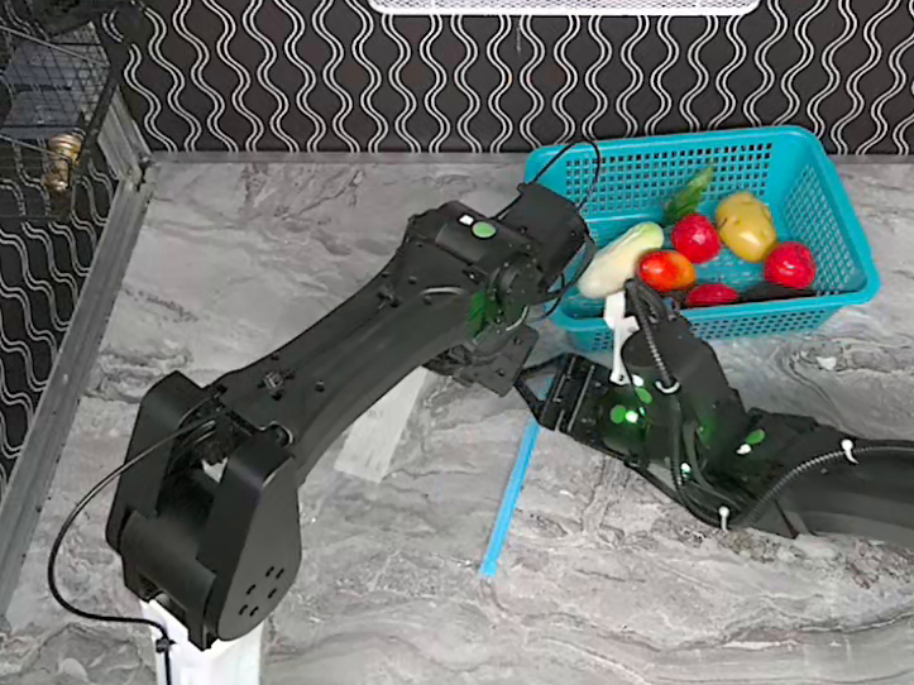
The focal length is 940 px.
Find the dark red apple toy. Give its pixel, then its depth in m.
(697, 239), 1.079 m
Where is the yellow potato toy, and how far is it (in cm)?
(743, 225), 110.3 cm
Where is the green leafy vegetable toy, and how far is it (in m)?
(685, 202), 1.116 m
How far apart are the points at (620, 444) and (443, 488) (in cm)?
25.6
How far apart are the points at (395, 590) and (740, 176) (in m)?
0.62
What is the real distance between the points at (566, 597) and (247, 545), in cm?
47.2
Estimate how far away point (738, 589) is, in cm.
88.4
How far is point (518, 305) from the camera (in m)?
0.66
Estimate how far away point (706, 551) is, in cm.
91.0
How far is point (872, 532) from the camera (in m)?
0.59
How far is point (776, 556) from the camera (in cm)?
90.3
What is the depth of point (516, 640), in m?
0.85
